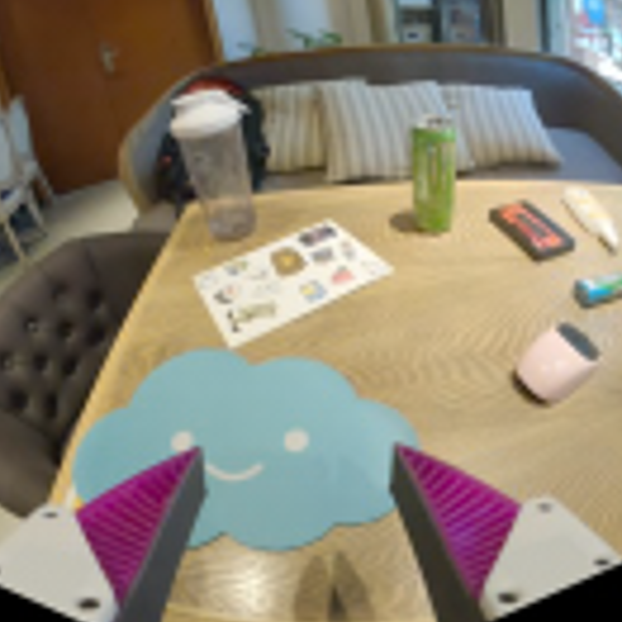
Please identify which of pixel [144, 486] and pixel [529, 54] is nearest the camera. Pixel [144, 486]
camera to pixel [273, 26] distance pls
Round it. 2.32 m
Please give distance of pixel [273, 26] from pixel [111, 595]. Round it. 3.01 m
